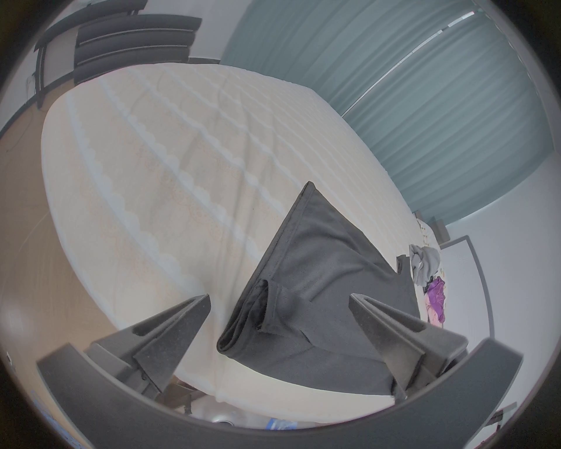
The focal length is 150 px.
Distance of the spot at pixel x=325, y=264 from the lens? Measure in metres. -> 0.220 m.
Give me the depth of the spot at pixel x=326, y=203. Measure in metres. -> 0.275 m.
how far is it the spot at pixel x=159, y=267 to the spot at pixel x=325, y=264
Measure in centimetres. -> 20.8 cm.
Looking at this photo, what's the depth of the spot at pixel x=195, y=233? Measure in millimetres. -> 143 mm.
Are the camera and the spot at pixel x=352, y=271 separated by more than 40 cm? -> No.
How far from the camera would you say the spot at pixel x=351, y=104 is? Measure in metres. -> 1.081 m.
